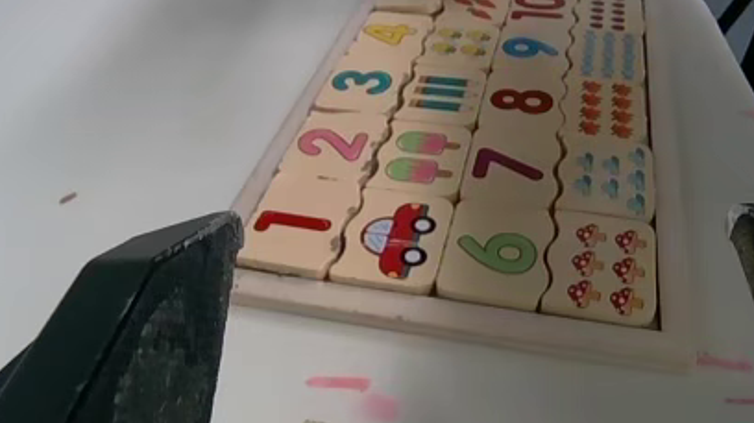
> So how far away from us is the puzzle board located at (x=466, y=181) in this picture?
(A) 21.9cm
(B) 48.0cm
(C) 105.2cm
(A) 21.9cm
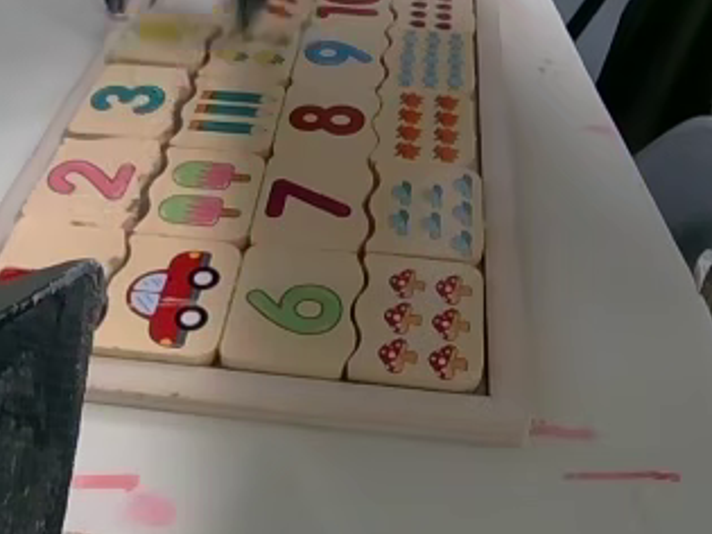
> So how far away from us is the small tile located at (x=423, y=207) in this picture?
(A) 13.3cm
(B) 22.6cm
(B) 22.6cm
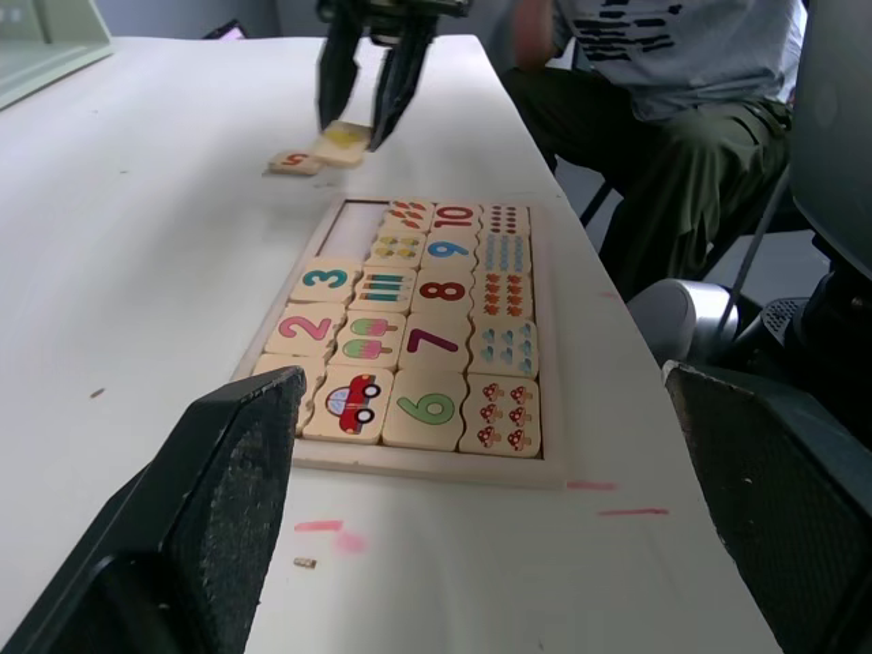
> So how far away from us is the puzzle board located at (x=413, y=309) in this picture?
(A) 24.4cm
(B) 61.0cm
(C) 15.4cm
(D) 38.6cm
(A) 24.4cm
